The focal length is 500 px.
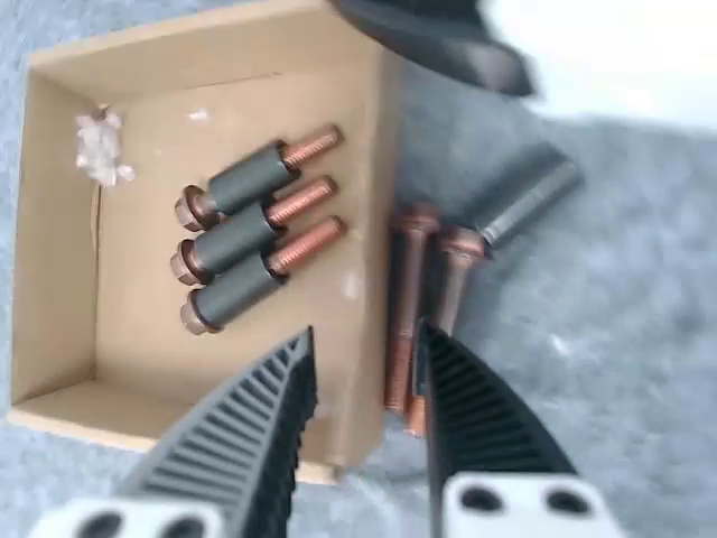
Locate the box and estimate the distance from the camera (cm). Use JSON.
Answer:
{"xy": [55, 247], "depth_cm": 23.3}

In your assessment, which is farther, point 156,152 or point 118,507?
point 156,152

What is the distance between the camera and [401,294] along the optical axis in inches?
7.16

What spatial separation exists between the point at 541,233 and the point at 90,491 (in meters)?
0.24

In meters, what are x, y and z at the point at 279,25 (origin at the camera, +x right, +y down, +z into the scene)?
(-0.027, -0.086, 0.178)

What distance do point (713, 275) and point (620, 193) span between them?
0.119 ft

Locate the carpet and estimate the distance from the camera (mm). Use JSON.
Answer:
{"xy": [626, 348], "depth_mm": 160}

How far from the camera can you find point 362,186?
16.8 cm

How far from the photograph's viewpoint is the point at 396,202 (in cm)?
18.9

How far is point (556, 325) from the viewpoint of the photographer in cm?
16.8

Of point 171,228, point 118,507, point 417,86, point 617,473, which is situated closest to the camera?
point 118,507

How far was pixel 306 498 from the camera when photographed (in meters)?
0.20

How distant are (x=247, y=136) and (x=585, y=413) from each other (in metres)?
0.17

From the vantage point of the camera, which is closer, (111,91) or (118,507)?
(118,507)

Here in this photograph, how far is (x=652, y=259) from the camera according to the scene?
15.9cm

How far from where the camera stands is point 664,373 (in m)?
0.16

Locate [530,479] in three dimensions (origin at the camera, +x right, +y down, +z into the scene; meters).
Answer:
(0.026, 0.031, 0.076)

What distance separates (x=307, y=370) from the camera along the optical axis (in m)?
0.12
